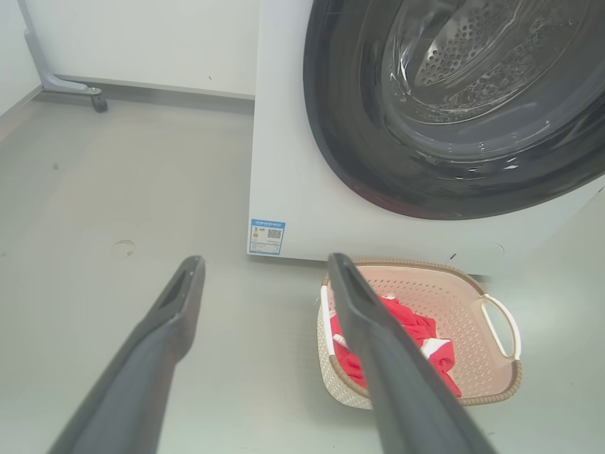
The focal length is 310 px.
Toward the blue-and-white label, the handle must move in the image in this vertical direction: up.
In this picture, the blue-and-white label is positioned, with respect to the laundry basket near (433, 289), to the left.
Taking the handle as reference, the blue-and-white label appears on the left side in the photo.
